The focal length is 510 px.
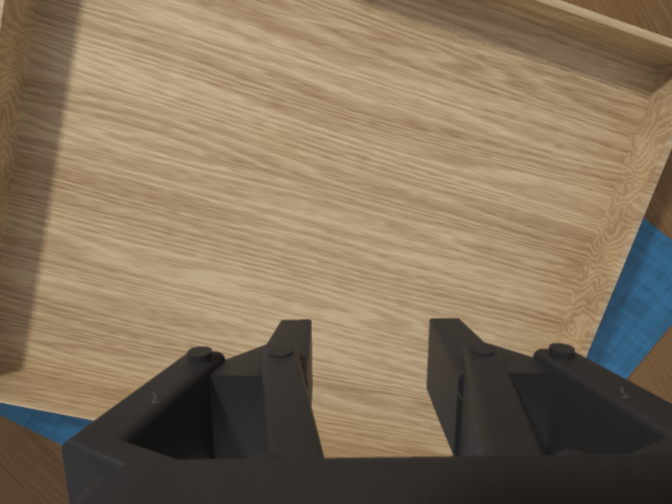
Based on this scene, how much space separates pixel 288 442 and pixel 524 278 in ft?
0.845

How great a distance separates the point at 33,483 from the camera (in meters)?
0.309

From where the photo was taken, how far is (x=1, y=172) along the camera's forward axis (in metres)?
0.250

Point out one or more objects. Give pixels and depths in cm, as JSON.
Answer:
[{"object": "tray", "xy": [314, 190], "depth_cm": 27.6}]

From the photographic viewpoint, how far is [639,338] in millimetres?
318

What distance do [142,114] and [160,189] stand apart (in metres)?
0.039

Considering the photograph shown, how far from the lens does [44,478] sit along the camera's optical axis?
309mm

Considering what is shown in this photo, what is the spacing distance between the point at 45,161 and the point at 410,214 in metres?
0.192

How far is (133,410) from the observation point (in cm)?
7.8

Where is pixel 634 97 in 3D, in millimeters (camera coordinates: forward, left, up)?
(279, -162, 84)

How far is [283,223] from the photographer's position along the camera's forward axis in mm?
279

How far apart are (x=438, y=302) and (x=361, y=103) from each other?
12.0 cm

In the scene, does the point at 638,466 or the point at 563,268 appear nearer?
the point at 638,466

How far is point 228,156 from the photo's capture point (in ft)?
0.880

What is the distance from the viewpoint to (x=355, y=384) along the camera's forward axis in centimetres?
30.5

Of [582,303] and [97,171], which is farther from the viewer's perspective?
[582,303]

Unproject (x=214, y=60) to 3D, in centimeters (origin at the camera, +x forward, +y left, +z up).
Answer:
(25.7, 6.1, 9.6)

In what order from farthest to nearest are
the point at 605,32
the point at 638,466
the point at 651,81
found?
the point at 651,81, the point at 605,32, the point at 638,466
